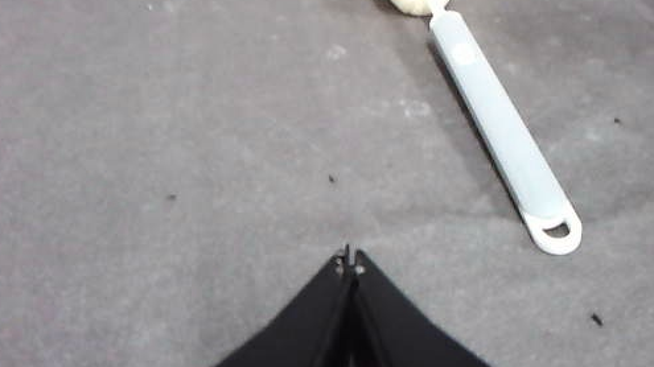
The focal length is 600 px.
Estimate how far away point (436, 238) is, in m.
0.248
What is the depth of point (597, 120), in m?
0.303
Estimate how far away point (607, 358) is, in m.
0.205
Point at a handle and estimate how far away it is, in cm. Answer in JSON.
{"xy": [541, 198], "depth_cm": 24.8}
